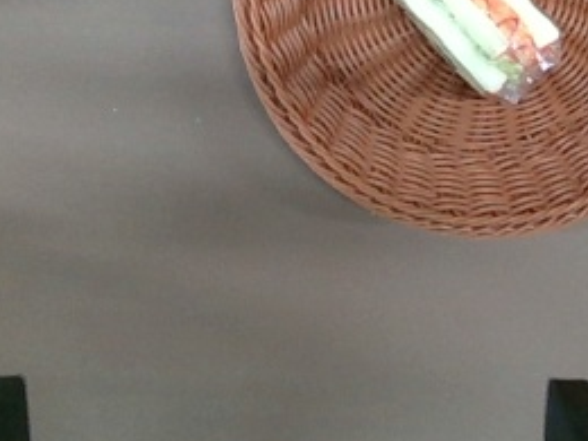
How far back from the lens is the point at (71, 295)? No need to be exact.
0.61 m.
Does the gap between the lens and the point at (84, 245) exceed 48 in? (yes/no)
No.
